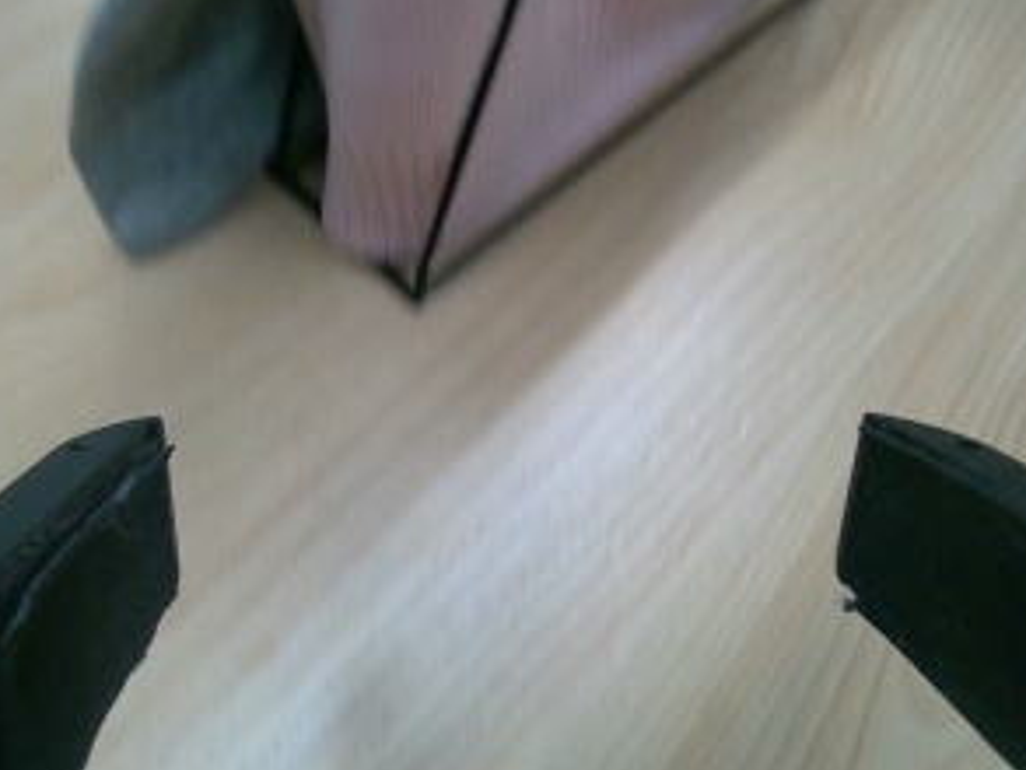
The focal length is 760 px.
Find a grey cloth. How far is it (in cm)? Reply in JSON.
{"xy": [183, 61], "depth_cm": 19.7}
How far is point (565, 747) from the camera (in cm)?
15.7
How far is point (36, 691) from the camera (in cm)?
6.7
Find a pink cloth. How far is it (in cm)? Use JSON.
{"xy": [607, 40], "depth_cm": 20.1}
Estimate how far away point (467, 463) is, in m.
0.187
